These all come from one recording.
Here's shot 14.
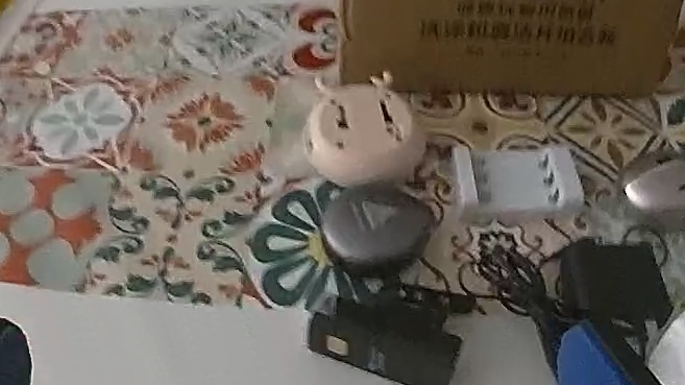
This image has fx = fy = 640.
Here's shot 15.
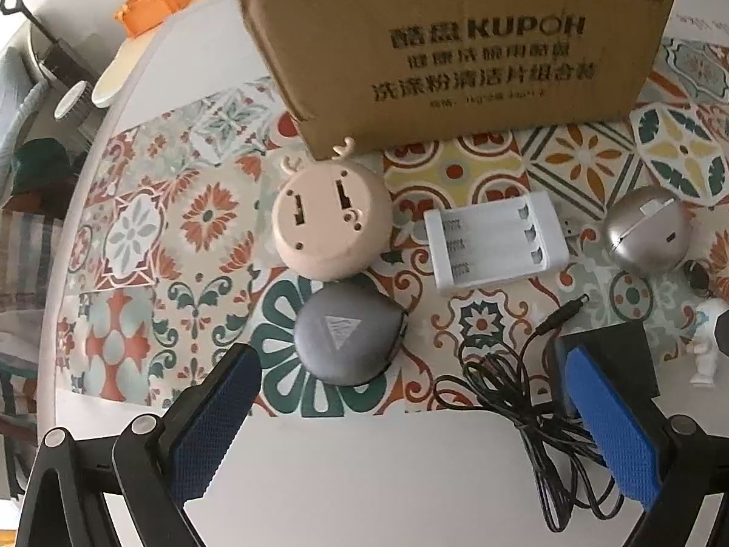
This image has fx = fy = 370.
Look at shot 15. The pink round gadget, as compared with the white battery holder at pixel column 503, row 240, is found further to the left in the image.
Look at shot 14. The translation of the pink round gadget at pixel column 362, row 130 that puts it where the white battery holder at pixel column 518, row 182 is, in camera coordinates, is 3.7 in to the right, 1.2 in down and 0.0 in forward.
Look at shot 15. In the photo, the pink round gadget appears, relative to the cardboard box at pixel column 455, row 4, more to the left.
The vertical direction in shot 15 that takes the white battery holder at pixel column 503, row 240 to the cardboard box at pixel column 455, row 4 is up.
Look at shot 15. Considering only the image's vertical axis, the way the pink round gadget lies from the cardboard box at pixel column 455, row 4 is down.
